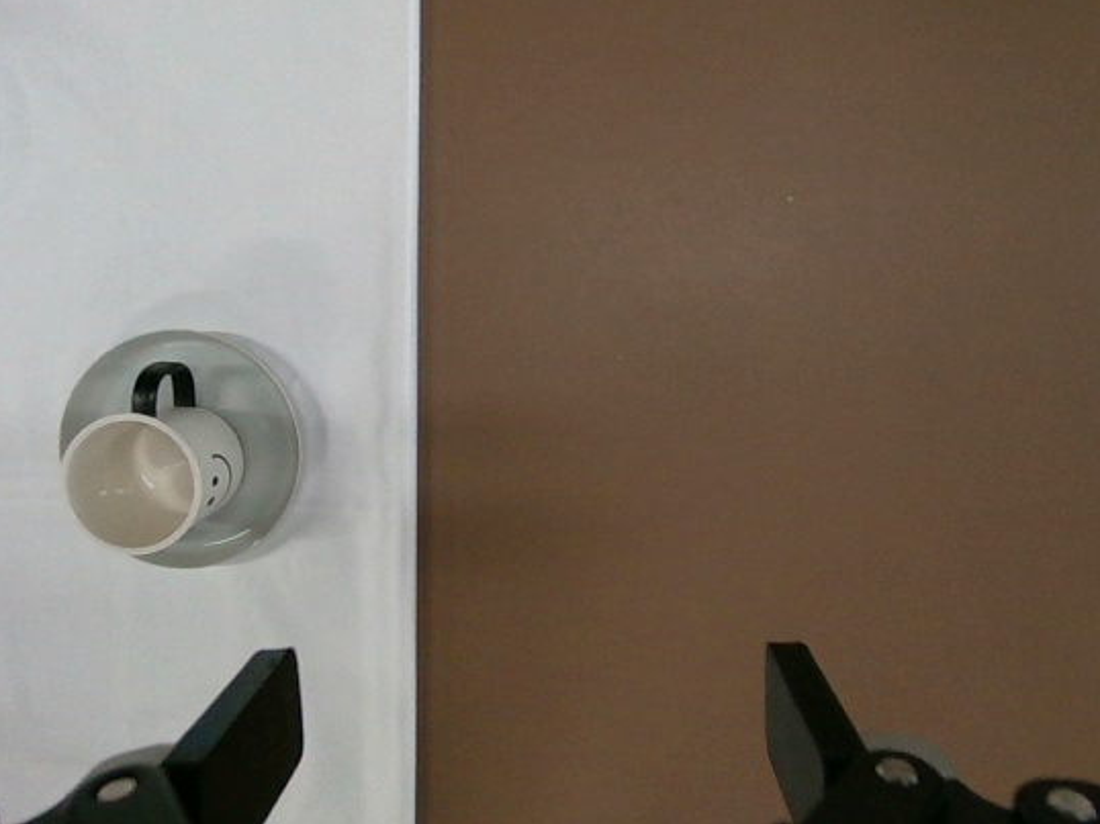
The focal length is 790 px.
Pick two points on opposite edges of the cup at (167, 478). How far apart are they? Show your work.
Physical span ≈ 9.4 cm
Opposite edges: (106, 417), (205, 516)
Span in the image = sqrt((205 - 106)^2 + (516 - 417)^2) = 140 px
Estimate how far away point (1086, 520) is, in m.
0.62
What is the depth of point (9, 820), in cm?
63.8
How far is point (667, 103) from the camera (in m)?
0.59
